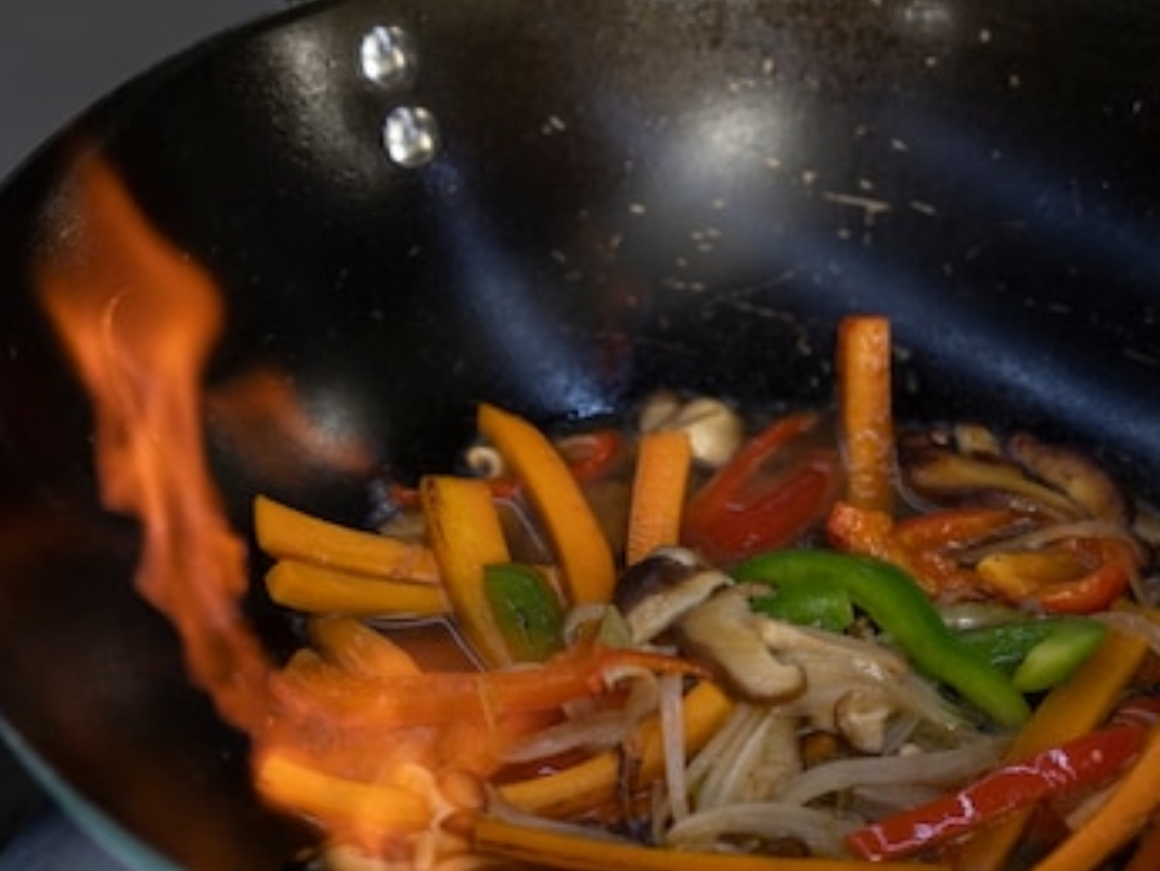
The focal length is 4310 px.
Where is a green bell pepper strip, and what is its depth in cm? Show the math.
Location: (889, 620)
Endpoints: (761, 553), (1027, 701)
Size in the image = sqrt((1027 - 761)^2 + (701 - 553)^2) = 304 px
True size: about 6.0 cm
Depth = focal length * true size / size in the image = 4310 * 6.0 / 304 = 85.1 cm
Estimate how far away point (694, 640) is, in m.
0.84
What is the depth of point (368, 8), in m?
0.88
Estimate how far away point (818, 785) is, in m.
0.82
